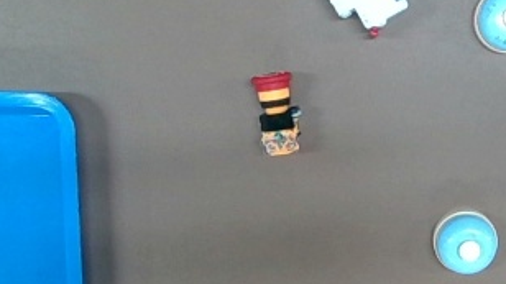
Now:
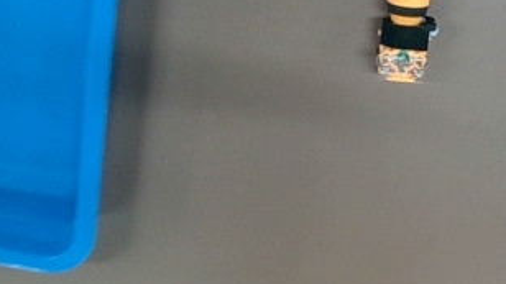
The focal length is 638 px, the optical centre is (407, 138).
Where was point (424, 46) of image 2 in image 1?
[291, 125]
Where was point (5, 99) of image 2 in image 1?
[12, 232]
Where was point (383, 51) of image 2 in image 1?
[264, 135]
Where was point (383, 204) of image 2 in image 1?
[300, 256]
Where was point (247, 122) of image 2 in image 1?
[185, 212]
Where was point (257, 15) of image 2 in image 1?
[177, 132]
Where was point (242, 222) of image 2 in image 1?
out of view
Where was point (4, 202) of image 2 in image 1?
out of view
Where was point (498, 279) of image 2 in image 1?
out of view
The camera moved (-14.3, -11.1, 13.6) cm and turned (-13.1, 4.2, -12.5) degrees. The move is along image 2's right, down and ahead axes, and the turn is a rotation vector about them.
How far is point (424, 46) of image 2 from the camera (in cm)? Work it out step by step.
Match in image 1: (291, 125)
Lens distortion: small
Without the rotation = (291, 125) rotated by (13.1, -4.2, 12.5) degrees = (259, -56)
Parallax in x = 259 - 424 = -165 px
Pixels from centre = 259 - 407 = -148 px
Depth = (focal length * move right - pixels from centre * move ahead) / parallax = (638 * (-14.3) - (-148) * 13.6) / (-165) = (-9123.4 - (-2012.8)) / (-165) = -7110.6 / (-165) = 43.1 cm
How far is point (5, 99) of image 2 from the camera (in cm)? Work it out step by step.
Match in image 1: (12, 232)
Lens distortion: small
Without the rotation = (12, 232) rotated by (13.1, -4.2, 12.5) degrees = (-55, -11)
Parallax in y = -11 - 99 = -110 px
Pixels from centre = -11 - 138 = -149 px
Depth = (focal length * move down - pixels from centre * move ahead) / parallax = (638 * (-11.1) - (-149) * 13.6) / (-110) = (-7081.8 - (-2026.4)) / (-110) = -5055.4 / (-110) = 46.0 cm
